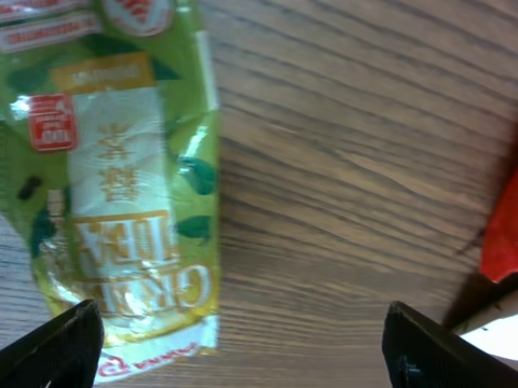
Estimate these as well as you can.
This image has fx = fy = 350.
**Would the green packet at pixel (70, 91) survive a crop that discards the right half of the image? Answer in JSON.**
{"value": "yes"}

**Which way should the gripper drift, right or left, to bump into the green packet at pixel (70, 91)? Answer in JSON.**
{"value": "left"}

